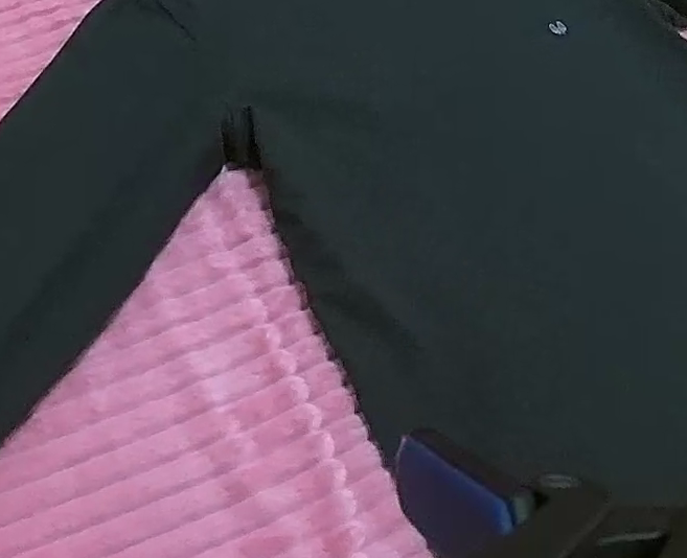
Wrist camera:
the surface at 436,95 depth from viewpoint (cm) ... 52.8
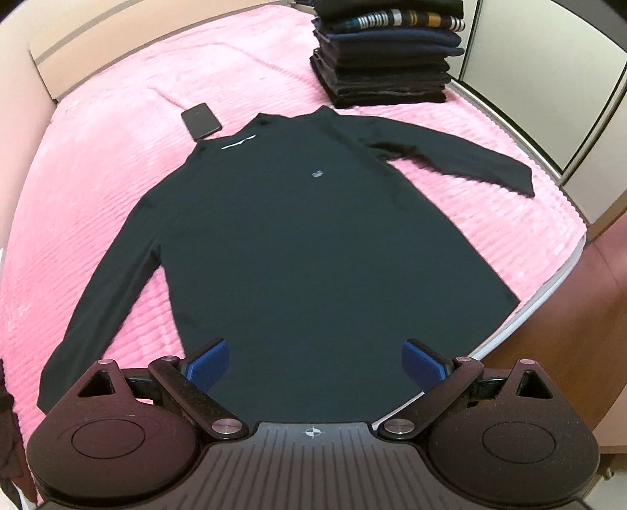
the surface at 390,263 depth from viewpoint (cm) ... 47.0
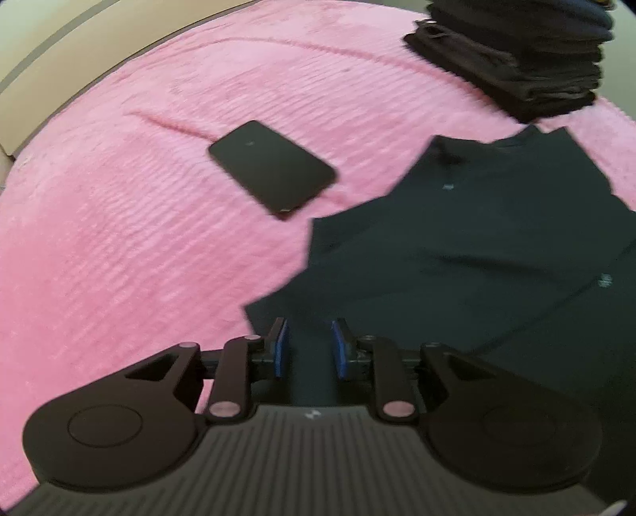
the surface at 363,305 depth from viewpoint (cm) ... 18.0
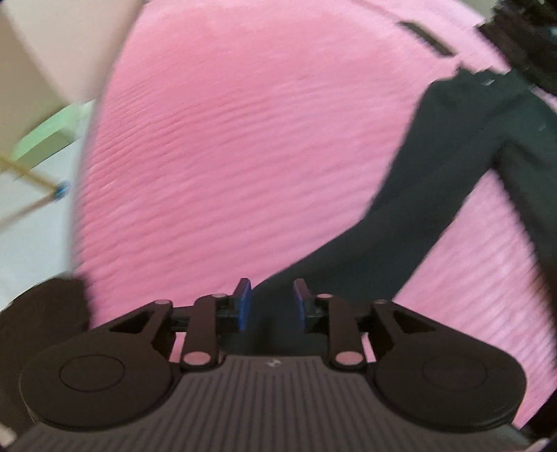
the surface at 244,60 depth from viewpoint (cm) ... 38.3
